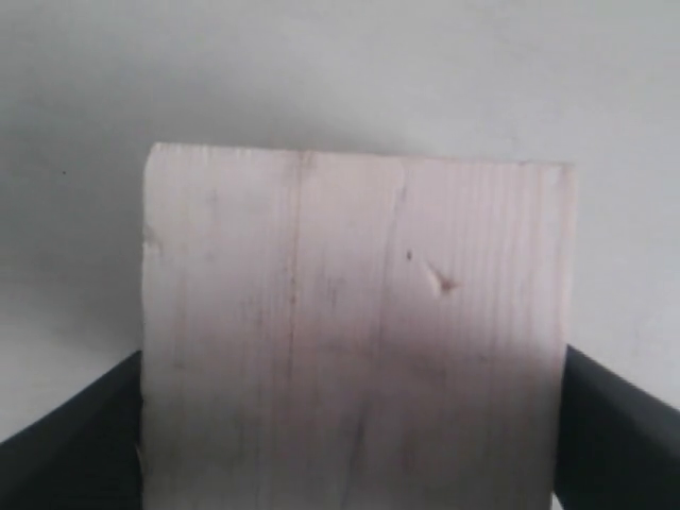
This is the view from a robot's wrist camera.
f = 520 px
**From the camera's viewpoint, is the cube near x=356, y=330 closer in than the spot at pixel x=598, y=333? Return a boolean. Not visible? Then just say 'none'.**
True

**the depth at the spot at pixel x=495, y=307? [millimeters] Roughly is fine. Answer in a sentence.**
The distance between the lens and the spot at pixel x=495, y=307 is 94 mm.

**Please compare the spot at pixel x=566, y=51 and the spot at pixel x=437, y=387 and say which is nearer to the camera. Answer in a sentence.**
Of the spot at pixel x=566, y=51 and the spot at pixel x=437, y=387, the lower depth value goes to the spot at pixel x=437, y=387.

